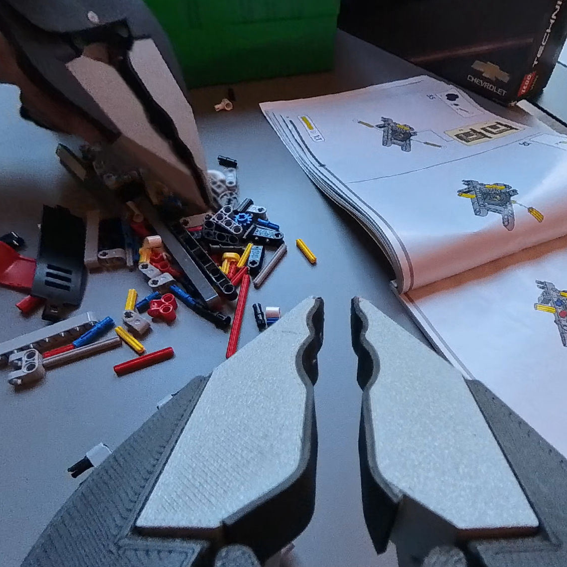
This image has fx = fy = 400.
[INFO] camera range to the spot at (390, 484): 64 mm.
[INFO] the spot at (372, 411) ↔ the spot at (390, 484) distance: 19 mm.
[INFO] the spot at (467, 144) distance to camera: 344 mm.
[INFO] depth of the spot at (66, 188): 348 mm.
